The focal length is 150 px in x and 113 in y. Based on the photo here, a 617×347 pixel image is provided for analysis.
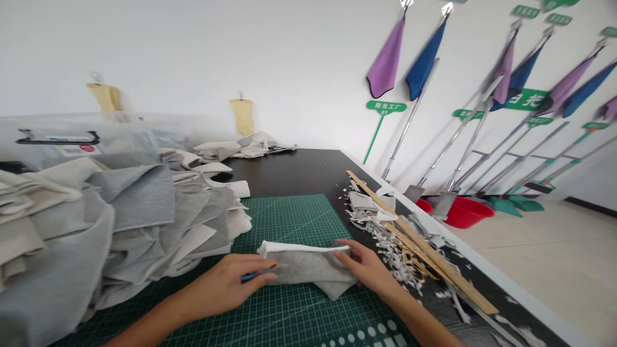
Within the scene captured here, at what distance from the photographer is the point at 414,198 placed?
56.23 inches

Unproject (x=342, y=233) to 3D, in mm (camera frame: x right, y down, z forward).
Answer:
(93, 217, 424)

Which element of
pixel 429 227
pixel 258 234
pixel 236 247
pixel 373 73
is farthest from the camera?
pixel 373 73

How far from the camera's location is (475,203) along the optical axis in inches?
58.78

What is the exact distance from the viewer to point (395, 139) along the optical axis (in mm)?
1265

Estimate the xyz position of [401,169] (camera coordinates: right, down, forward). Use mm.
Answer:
(868, -51, 1428)

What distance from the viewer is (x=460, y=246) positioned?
0.42 m

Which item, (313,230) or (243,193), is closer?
(313,230)

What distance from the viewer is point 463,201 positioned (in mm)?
1510

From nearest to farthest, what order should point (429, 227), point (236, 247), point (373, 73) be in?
point (236, 247), point (429, 227), point (373, 73)

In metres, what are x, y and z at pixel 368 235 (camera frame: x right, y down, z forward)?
(0.164, 0.227, 0.425)

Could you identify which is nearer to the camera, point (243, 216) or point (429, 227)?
point (243, 216)

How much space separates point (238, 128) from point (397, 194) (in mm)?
1120

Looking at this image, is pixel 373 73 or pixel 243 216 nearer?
pixel 243 216

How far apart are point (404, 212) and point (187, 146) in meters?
1.19

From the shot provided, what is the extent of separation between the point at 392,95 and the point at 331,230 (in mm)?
1243

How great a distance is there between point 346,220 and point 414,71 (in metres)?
1.24

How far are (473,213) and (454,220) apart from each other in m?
0.19

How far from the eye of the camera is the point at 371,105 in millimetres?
1101

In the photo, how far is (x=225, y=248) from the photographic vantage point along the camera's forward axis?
12.63 inches

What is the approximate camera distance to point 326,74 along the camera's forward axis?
1071 millimetres

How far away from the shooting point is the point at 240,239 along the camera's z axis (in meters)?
0.38

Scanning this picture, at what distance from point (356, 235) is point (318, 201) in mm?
185
